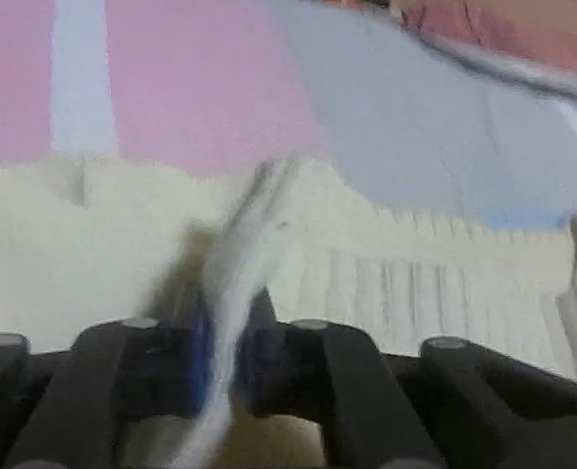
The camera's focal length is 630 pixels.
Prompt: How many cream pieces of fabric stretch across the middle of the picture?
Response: One

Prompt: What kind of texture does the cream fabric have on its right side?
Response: Ribbed, with raised lines

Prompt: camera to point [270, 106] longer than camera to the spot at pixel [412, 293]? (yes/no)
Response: yes

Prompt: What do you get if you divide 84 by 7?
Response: Dividing 84 by 7 gives 12.

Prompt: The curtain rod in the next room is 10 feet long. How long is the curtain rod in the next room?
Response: 10 feet

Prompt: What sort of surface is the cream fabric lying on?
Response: A pink, white and grey-blue surface

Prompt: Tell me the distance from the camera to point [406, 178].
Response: 280 millimeters

